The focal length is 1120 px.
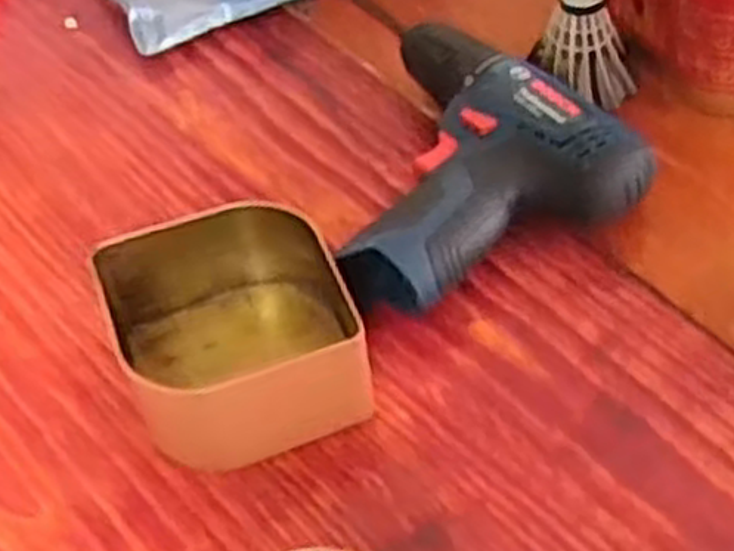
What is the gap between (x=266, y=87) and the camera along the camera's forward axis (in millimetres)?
673

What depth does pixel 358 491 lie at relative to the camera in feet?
1.63

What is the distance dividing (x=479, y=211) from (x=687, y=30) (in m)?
0.17

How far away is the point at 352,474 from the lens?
19.76 inches

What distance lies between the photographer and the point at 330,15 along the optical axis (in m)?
0.71

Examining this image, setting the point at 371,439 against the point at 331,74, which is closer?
the point at 371,439

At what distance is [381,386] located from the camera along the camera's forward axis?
1.733ft

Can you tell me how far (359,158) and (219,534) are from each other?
8.90 inches

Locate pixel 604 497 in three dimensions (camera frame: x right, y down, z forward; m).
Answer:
(0.102, 0.096, 0.477)

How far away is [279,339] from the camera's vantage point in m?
0.56

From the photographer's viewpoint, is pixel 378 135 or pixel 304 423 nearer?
pixel 304 423

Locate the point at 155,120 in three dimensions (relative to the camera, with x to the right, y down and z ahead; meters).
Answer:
(-0.117, -0.089, 0.658)

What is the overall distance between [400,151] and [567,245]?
114 mm

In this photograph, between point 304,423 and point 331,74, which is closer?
point 304,423

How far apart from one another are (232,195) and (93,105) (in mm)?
109

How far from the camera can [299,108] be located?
0.66 m

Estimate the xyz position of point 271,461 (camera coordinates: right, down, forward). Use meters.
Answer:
(-0.040, 0.081, 0.509)

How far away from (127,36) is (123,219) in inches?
5.80

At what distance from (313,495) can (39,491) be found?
119 mm

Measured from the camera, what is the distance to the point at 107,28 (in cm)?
71.4

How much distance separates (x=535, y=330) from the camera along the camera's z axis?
1.765ft
